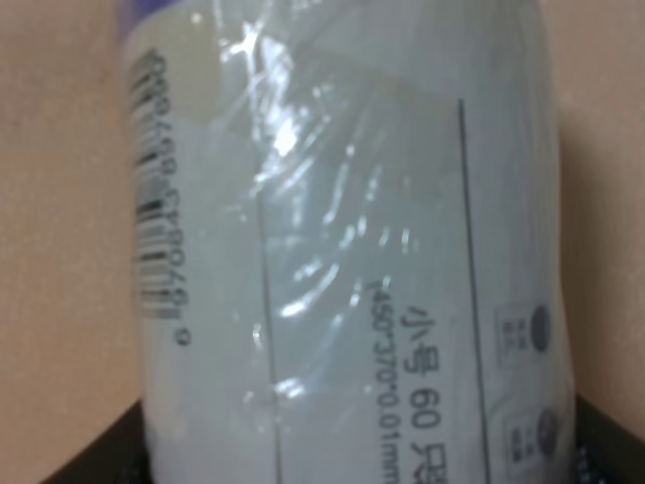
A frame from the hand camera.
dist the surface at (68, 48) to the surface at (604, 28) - 14.7 cm.
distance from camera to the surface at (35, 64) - 17.0 cm.
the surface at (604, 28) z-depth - 16.9 cm.
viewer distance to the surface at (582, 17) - 16.9 cm.
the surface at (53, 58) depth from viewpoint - 17.0 cm.
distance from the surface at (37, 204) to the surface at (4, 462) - 6.9 cm.
